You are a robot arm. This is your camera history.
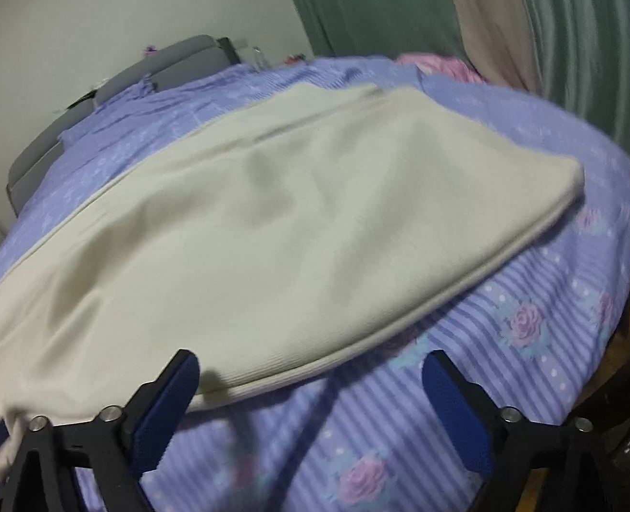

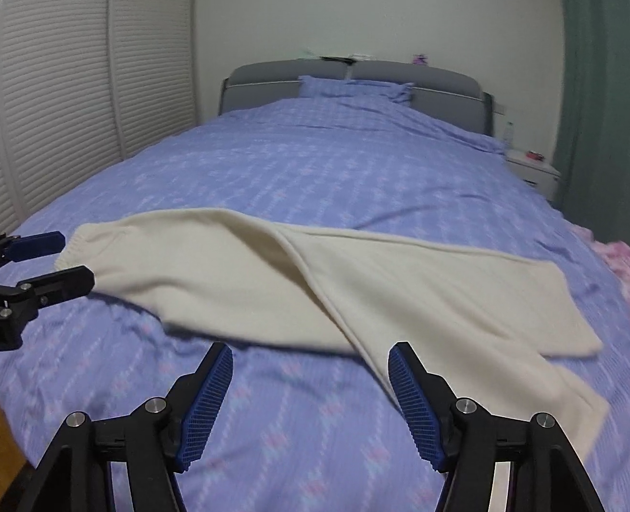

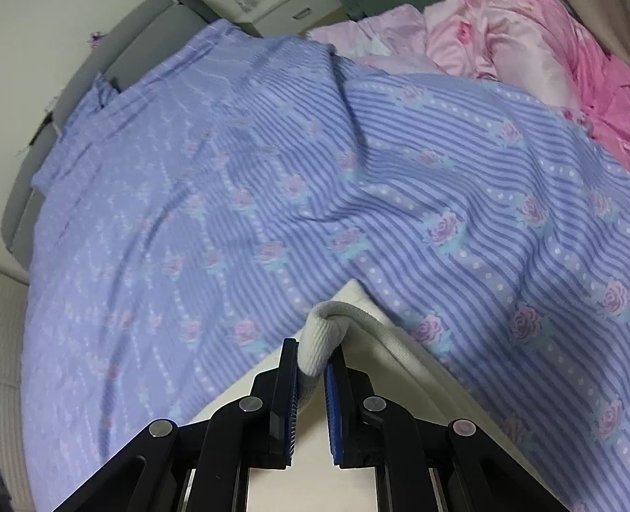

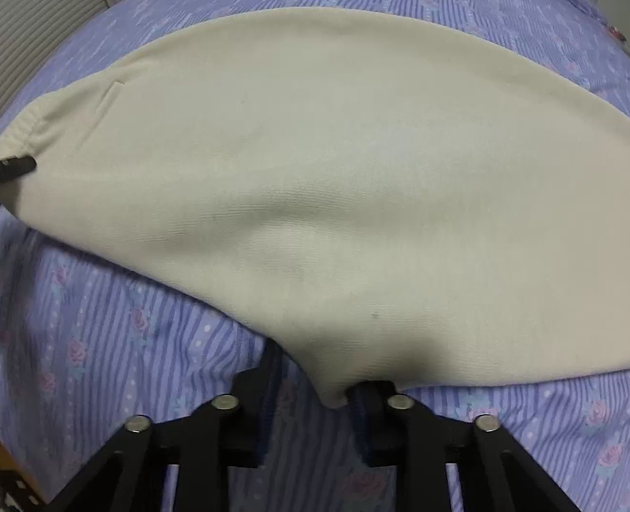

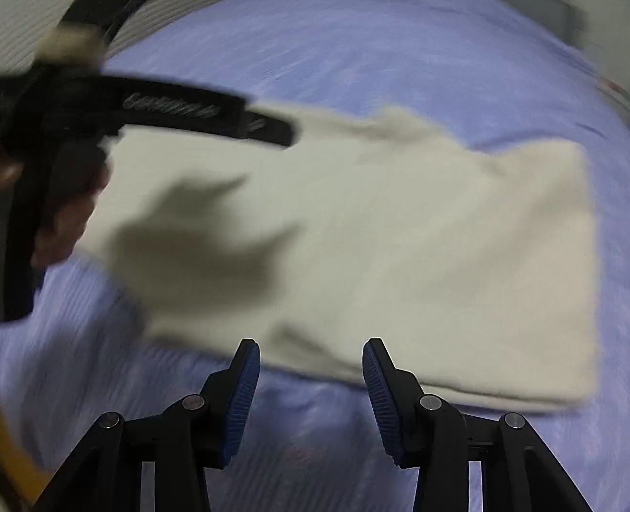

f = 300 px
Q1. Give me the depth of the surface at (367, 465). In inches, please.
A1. 6.1 inches.

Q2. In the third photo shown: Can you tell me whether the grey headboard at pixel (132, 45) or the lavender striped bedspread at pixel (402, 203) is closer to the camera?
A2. The nearer one is the lavender striped bedspread.

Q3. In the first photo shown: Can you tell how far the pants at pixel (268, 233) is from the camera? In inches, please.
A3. It's about 6.7 inches away.

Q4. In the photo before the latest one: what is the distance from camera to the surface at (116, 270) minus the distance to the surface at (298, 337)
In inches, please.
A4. 0.8 inches behind.

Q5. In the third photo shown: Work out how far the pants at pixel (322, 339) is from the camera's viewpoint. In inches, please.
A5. Looks like 4.0 inches.

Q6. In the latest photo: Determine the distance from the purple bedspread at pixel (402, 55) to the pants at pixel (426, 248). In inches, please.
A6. Best guess: 15.5 inches.

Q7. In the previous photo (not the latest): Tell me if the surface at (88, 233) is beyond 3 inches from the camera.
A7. Yep.

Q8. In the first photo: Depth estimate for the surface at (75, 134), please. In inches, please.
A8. 46.6 inches.

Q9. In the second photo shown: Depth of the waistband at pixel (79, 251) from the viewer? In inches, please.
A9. The camera is 17.2 inches from the waistband at pixel (79, 251).

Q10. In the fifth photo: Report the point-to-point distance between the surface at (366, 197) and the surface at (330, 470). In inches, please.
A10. roughly 8.9 inches

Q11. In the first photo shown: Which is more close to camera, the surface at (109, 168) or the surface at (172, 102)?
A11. The surface at (109, 168) is closer.

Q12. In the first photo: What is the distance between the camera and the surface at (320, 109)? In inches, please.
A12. I'd say 11.7 inches.

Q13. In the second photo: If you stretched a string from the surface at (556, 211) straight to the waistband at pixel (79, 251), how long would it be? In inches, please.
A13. Roughly 44.7 inches.

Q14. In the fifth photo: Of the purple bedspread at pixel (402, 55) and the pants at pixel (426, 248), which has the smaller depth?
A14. The pants is nearer the lens.

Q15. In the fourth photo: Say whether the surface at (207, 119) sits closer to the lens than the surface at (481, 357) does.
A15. Nope.

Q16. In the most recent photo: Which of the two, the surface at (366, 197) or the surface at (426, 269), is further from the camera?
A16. The surface at (366, 197), it's more distant.

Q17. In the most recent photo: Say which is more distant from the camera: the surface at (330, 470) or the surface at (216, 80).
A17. My answer is the surface at (216, 80).

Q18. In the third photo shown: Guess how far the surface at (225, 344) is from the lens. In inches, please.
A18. Depth: 8.5 inches.

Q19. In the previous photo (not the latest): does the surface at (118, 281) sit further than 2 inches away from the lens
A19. Yep.

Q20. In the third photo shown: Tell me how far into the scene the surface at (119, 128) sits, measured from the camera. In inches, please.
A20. It's about 31.8 inches away.

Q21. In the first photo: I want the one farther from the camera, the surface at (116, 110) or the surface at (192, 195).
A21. The more distant is the surface at (116, 110).

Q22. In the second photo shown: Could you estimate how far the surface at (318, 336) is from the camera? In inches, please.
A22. Estimated at 12.7 inches.

